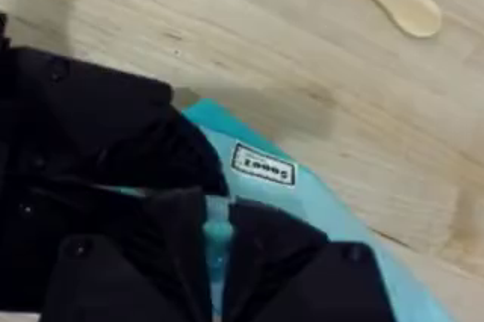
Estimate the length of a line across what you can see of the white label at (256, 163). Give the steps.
Real size ≈ 2.9 cm
Opposite edges: (233, 155), (296, 178)
Apparent size = √((296 − 233)² + (178 − 155)²) = 67 px
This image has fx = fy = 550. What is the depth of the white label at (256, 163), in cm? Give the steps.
Distance from the camera = focal length × real size / apparent size = 550 × 2.9 / 67 = 23.8 cm
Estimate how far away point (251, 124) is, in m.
0.318
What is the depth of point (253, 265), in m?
0.166
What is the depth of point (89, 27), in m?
0.303
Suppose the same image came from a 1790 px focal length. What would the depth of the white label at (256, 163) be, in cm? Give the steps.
Distance from the camera = focal length × real size / apparent size = 1790 × 2.9 / 67 = 77.5 cm
